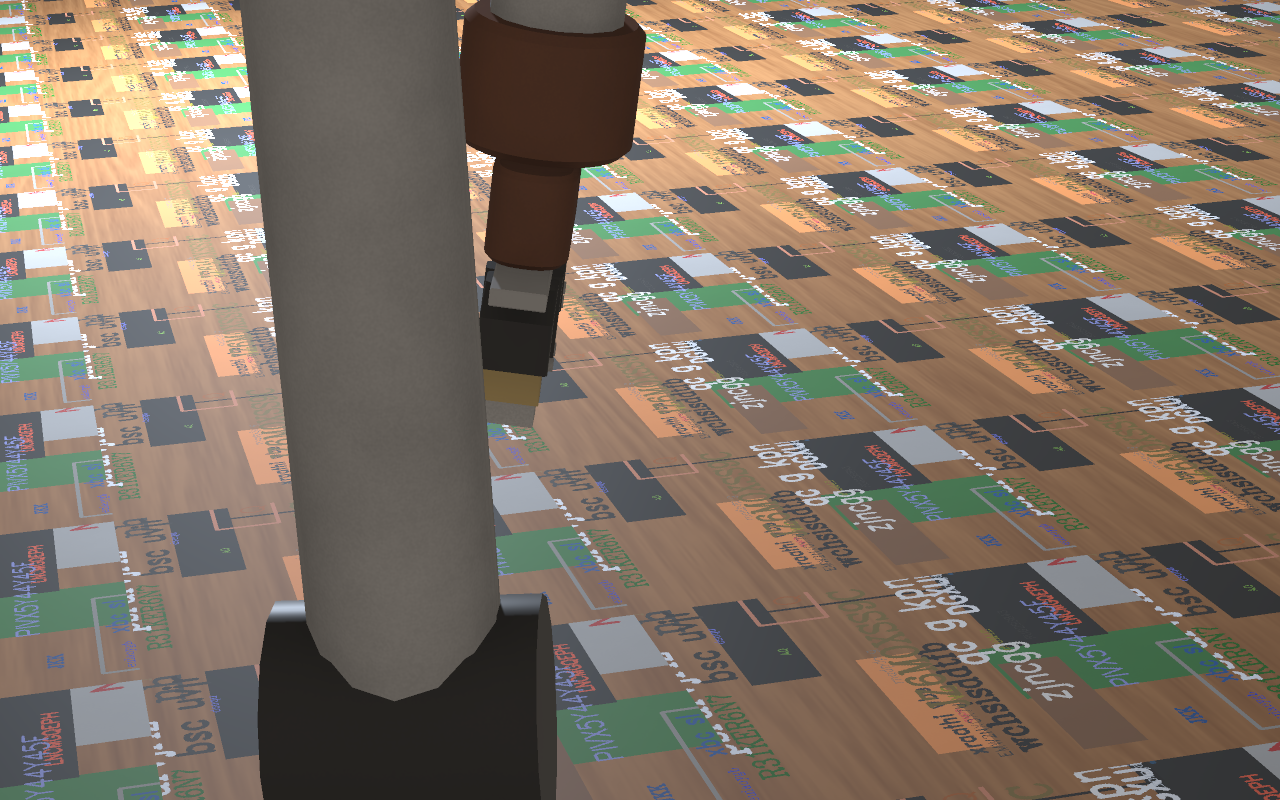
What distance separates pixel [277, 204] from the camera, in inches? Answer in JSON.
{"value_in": 21.5}
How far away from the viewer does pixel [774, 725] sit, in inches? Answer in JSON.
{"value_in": 36.6}
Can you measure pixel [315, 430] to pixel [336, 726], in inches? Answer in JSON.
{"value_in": 2.7}
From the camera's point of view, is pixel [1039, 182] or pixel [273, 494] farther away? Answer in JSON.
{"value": "pixel [1039, 182]"}
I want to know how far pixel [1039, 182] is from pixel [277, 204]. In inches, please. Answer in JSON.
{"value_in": 50.8}
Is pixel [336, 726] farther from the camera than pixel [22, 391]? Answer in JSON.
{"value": false}
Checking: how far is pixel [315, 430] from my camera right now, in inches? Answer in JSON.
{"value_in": 22.1}
